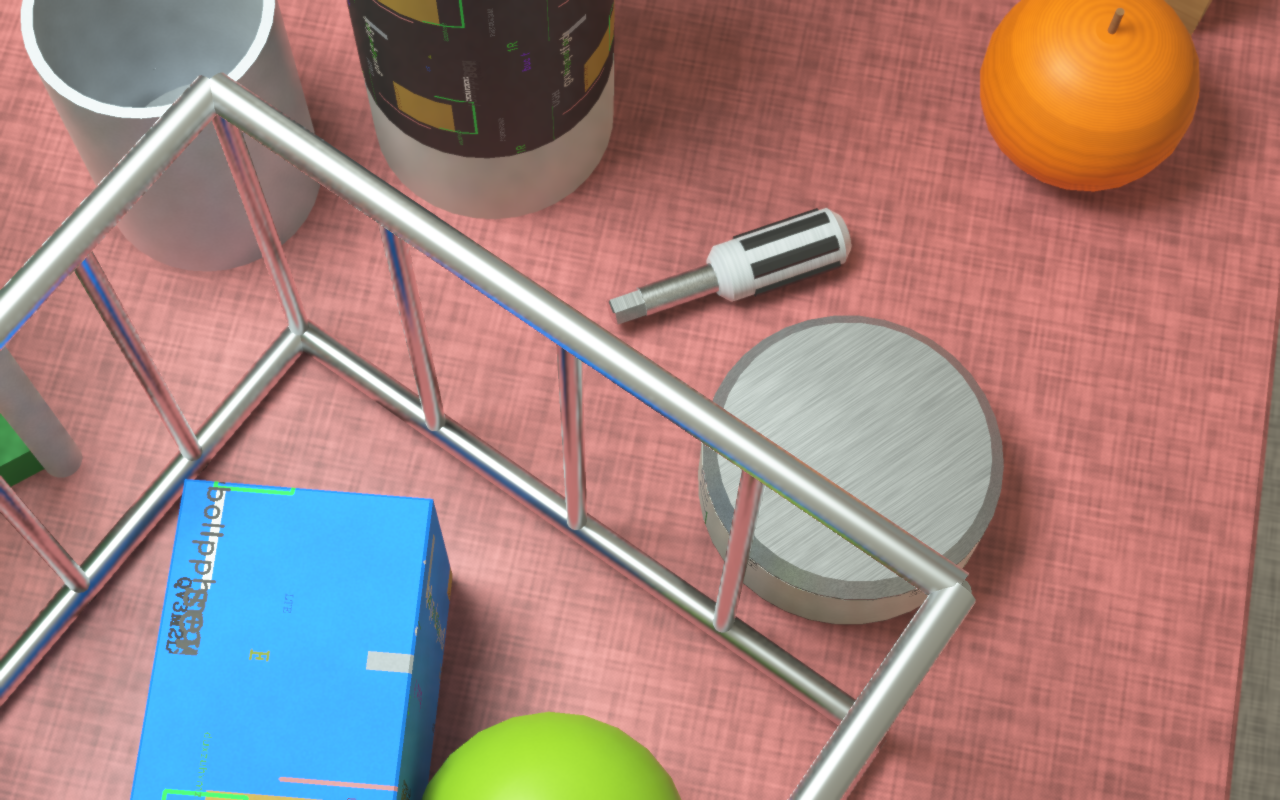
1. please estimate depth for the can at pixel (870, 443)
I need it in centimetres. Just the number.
55.8
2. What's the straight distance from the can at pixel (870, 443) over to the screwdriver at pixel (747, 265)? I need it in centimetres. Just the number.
7.3
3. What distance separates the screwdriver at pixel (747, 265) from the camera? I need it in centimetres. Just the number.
59.6
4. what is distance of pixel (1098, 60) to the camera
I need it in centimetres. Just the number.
57.6
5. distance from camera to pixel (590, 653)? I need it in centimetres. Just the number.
57.1
